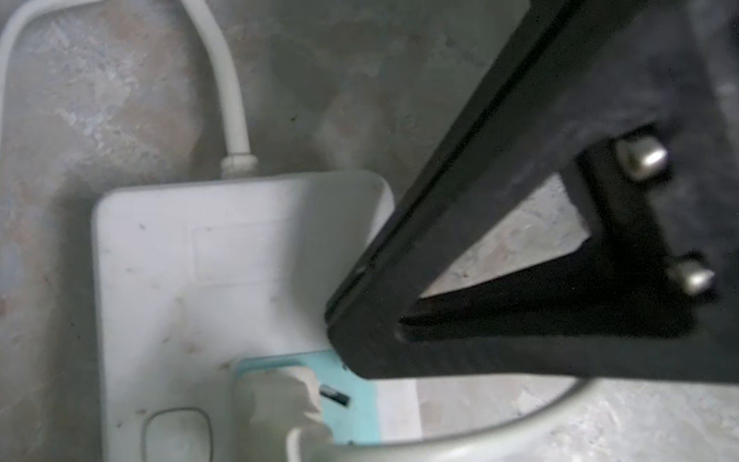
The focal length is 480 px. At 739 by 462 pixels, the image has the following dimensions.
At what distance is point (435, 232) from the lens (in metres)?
0.094

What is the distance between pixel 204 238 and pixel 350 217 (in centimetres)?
3.8

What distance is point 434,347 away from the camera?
0.101 metres

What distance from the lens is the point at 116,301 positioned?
10.7 centimetres

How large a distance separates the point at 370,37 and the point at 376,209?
2.73 inches

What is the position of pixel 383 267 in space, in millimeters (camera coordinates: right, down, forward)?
(2, 7, 98)

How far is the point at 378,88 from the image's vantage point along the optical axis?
0.167m

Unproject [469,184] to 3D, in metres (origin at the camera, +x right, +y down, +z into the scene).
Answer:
(0.017, -0.007, 0.090)

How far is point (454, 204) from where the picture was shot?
3.61 inches

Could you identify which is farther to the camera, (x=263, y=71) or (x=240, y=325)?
(x=263, y=71)

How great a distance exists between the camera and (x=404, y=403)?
12.1 cm

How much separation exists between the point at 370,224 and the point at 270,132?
0.051 meters

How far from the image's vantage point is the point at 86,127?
140mm

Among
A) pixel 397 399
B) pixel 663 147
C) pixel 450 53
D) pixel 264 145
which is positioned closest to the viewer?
pixel 663 147

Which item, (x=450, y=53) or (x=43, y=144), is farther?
(x=450, y=53)

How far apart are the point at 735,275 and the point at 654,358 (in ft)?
0.056

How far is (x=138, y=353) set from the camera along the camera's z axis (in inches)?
4.17

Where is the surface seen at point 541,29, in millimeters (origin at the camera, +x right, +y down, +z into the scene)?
(28, -31, 92)

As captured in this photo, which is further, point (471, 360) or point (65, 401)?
point (65, 401)

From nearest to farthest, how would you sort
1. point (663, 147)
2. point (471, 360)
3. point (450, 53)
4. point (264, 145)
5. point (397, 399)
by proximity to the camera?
point (663, 147)
point (471, 360)
point (397, 399)
point (264, 145)
point (450, 53)

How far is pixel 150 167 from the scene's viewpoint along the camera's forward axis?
0.143m

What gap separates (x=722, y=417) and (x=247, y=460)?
0.511ft

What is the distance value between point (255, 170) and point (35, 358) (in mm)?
84
